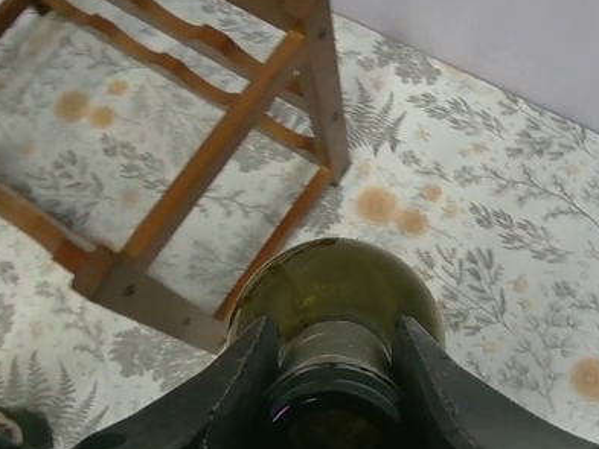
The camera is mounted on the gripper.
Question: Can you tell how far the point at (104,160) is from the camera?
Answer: approximately 66.3 centimetres

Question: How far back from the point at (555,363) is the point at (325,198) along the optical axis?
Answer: approximately 8.4 centimetres

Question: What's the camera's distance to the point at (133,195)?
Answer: approximately 64.5 centimetres

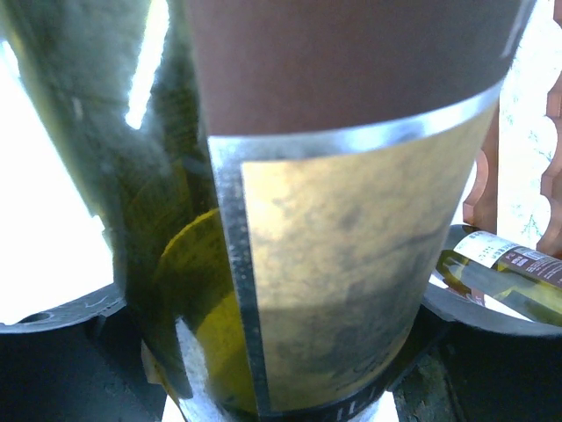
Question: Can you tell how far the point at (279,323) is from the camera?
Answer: approximately 6.0 centimetres

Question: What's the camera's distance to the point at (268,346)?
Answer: approximately 6.5 centimetres

